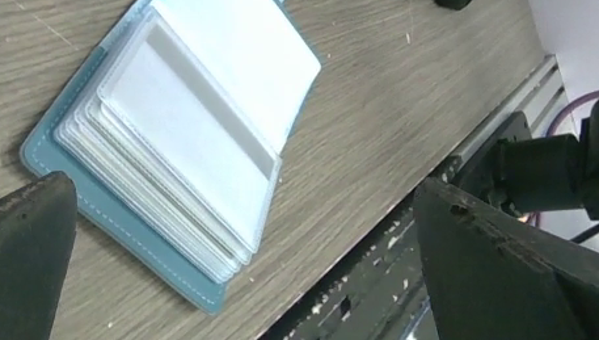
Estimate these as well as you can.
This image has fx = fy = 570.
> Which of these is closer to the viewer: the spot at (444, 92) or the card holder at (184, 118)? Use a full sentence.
Checking the spot at (444, 92) against the card holder at (184, 118), the one with less depth is the card holder at (184, 118).
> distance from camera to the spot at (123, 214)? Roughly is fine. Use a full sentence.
From the viewpoint of this photo, the spot at (123, 214) is 20 cm away.
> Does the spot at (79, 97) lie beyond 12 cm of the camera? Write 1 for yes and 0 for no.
1
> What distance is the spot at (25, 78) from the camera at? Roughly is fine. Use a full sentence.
Seen from the camera, the spot at (25, 78) lies at a depth of 19 cm.
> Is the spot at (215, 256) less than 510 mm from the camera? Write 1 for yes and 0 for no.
1
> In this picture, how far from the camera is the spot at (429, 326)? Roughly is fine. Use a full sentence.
The depth of the spot at (429, 326) is 39 cm.
